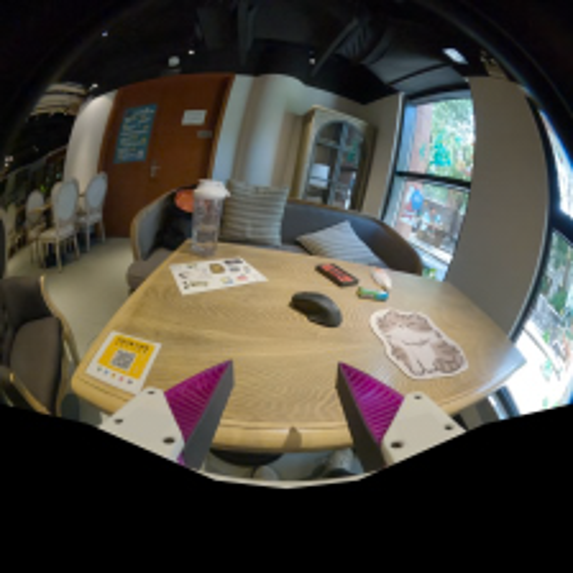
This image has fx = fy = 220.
I want the one farther from the camera, the surface at column 395, row 131 or the surface at column 341, row 180. Return JSON.
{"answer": "surface at column 341, row 180"}
Locate the mouse with one point. Return JSON.
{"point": [315, 308]}
What distance is the surface at column 392, row 382 from the camera at? I need it in millimeters. Return JSON.
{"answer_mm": 320}
